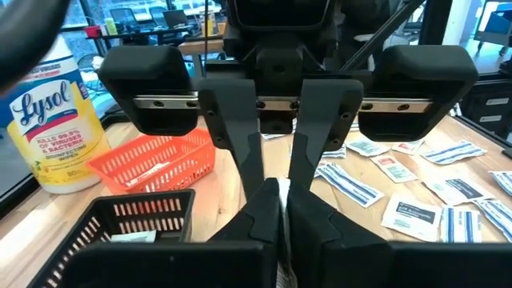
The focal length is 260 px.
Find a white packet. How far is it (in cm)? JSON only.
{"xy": [392, 167], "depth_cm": 37.3}
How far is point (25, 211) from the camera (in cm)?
36.0
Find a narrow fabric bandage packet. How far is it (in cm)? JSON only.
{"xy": [461, 221], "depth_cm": 27.7}
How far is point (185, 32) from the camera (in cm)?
352.5
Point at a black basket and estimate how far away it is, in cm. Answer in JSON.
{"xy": [155, 211], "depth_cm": 28.7}
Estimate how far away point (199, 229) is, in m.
0.30
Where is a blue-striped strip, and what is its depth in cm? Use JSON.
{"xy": [465, 144], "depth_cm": 40.3}
